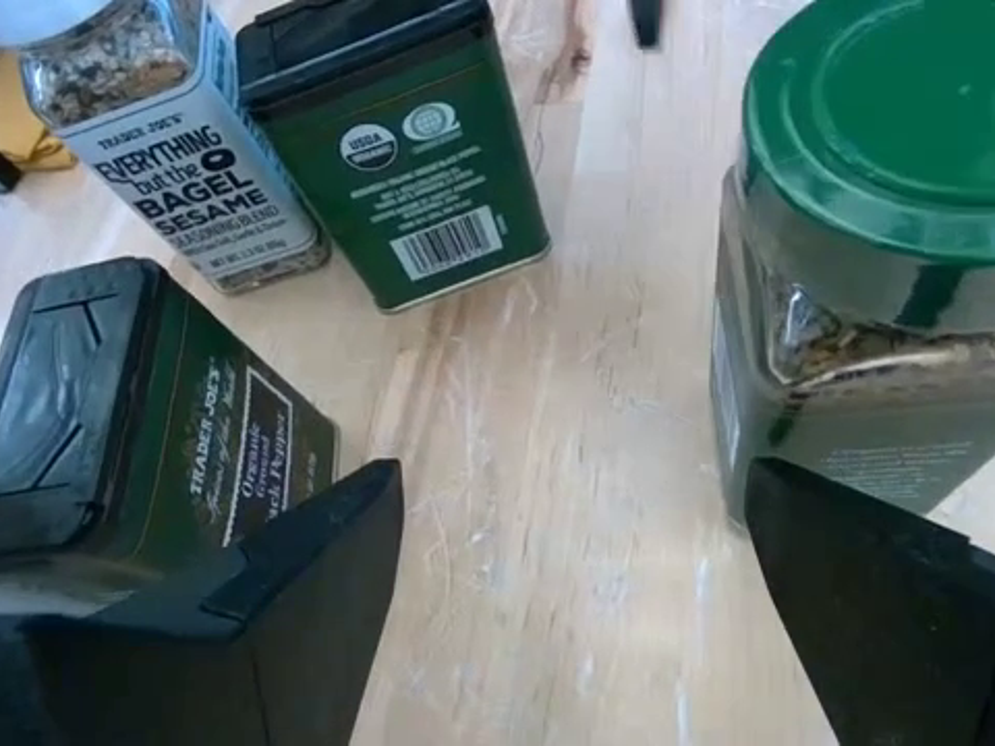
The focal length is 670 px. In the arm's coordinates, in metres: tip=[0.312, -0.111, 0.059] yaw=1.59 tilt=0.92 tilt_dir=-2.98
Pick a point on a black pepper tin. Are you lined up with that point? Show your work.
Black pepper tin: pixel (121, 448)
Spot straight below the gripper: (591, 590)
Error right in the picture ≈ -0.071 m
Error up in the picture ≈ 0.007 m
Picture right, in the arm's axes = (cos(yaw), sin(yaw)) = (cos(1.59), sin(1.59)) = (-0.019, 1.000)
Picture up, in the arm's axes = (-sin(yaw), cos(yaw)) = (-1.000, -0.019)
Move = error right * picture right + error up * picture up = -0.071 * (-0.019, 1.000) + 0.007 * (-1.000, -0.019) = (-0.006, -0.071) m
Target = tip + move = (0.312, -0.111) + (-0.006, -0.071) = (0.306, -0.182) m
Distance to move = sqrt((-0.006)^2 + (-0.071)^2) = 0.071 m
Lined up (within 0.02 m)? 0.071 >= 0.02, so no
